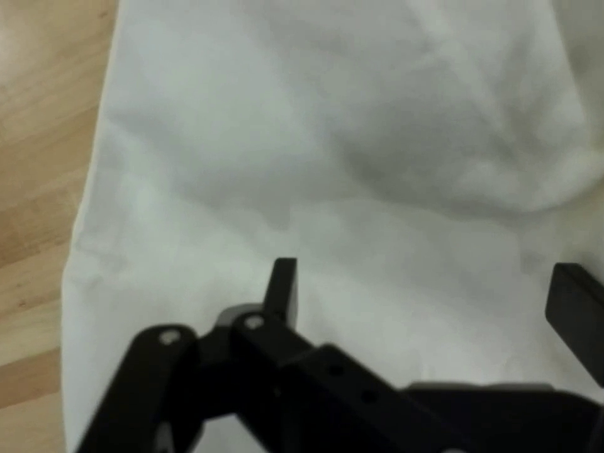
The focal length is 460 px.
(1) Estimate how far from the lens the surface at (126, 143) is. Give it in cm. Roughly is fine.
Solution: 17 centimetres
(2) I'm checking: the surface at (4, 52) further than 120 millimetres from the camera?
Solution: yep
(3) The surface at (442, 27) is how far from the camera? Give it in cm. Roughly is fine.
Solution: 11 centimetres
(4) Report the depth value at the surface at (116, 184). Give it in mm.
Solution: 186 millimetres
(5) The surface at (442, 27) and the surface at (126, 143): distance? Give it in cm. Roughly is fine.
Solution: 12 centimetres
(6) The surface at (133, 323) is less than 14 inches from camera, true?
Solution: yep
